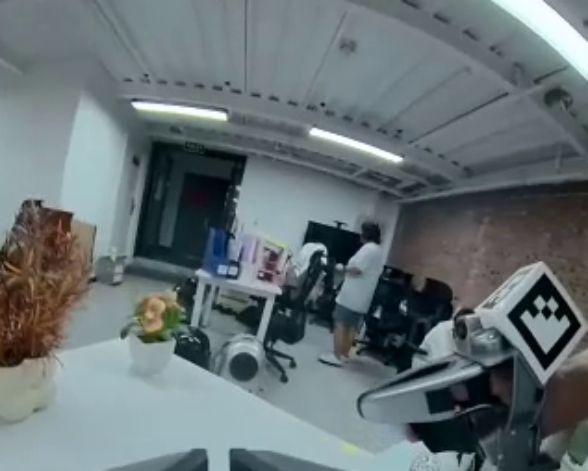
For the surface at (338, 217) and the surface at (34, 182), how much farther from the camera is the first?
=> 2.93 metres
The surface at (253, 199) vs the surface at (429, 427): how much deeper into the scene is the first?
=> 4.70 metres
Give me the depth of the surface at (19, 199).
=> 2.21 metres
What's the additional depth of the surface at (177, 210) compared with the surface at (434, 310)?
=> 2.15 metres
Give the 3D distance separating the surface at (177, 210) and the surface at (434, 310).
=> 4.03 metres
